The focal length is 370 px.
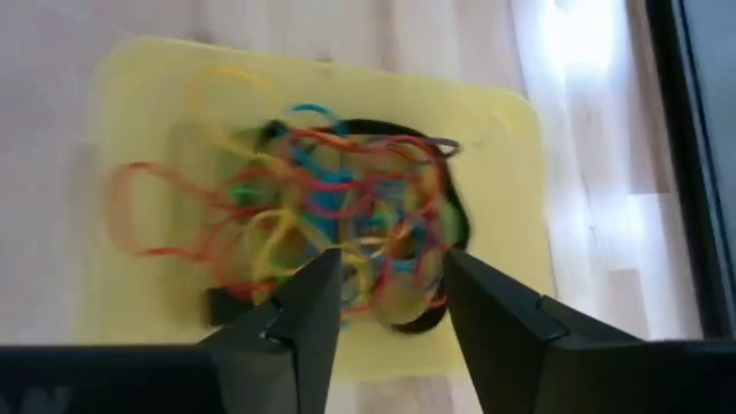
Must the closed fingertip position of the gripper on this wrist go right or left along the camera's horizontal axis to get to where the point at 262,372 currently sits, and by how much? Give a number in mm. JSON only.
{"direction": "left", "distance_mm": 22}

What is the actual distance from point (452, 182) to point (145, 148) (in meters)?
0.17

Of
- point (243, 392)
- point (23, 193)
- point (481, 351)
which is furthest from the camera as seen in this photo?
point (23, 193)

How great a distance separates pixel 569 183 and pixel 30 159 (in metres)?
0.31

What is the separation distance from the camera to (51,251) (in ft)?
0.56

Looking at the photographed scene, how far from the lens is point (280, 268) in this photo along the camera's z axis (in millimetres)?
166

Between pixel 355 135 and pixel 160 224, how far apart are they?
108 millimetres

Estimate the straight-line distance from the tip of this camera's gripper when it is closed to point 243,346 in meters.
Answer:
0.06

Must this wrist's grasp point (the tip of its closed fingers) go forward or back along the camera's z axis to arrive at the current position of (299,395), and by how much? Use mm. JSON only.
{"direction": "back", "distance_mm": 50}

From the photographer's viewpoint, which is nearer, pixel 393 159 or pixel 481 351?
pixel 481 351

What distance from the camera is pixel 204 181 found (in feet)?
0.64

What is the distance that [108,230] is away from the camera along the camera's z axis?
0.590ft

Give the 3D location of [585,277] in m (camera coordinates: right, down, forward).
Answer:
(0.151, 0.049, 0.255)

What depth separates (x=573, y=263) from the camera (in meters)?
0.25

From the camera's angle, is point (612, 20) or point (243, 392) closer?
point (243, 392)

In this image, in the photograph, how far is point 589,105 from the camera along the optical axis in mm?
276

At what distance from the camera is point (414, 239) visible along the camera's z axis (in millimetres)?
193

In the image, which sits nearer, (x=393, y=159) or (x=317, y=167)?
(x=317, y=167)

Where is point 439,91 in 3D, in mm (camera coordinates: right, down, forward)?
(34, -52, 172)

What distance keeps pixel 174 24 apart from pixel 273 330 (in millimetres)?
203

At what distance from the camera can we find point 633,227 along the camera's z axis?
0.27m

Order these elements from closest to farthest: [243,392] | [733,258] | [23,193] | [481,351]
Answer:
[243,392]
[481,351]
[23,193]
[733,258]

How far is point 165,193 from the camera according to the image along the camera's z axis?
0.619 feet

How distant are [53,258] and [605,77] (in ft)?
1.21

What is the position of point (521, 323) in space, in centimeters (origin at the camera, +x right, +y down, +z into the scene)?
(2.9, 2.2, 7.0)

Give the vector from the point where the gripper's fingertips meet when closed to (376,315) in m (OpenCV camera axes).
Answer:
(-0.005, 0.040, 0.092)

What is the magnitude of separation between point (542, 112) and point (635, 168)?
90 mm
